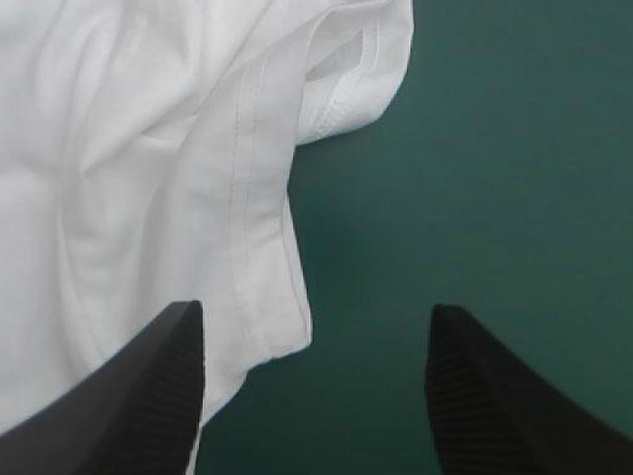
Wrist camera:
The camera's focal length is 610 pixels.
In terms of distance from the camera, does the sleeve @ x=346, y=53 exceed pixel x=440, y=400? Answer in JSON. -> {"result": true}
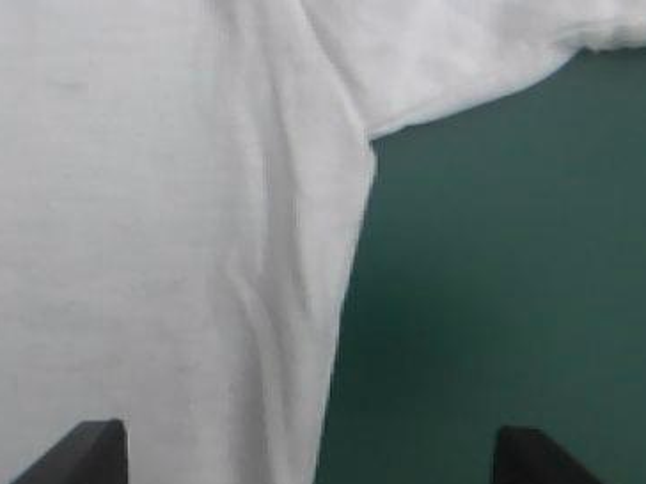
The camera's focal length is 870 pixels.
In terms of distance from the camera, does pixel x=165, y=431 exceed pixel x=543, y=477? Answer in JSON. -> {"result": true}
